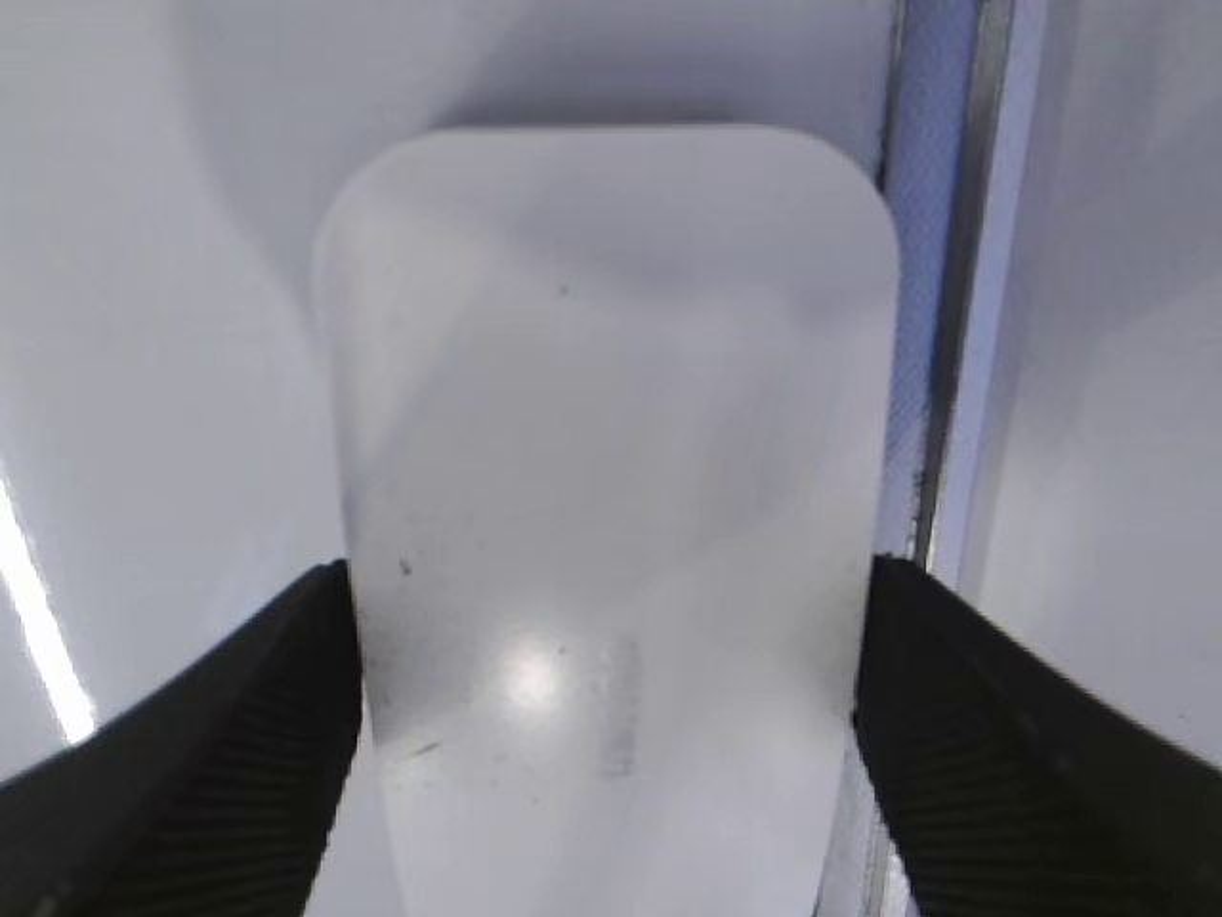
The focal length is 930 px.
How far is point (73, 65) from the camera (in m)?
0.119
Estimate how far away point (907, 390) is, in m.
0.144
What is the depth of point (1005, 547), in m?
0.167
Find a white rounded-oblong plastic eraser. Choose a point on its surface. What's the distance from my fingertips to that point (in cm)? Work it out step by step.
Where the fingertips would meet: at (606, 620), depth ≈ 12.1 cm
White rounded-oblong plastic eraser: at (608, 339), depth ≈ 10.3 cm
Forward = object depth - fingertip depth = 10.3 - 12.1 = -1.8 cm
Right of the fingertips ≈ 0.0 cm
Down from the fingertips ≈ -3.5 cm
Total distance = √(forward² + right² + down²) = √((-1.8)² + 0.0² + (-3.5)²) = 3.9 cm
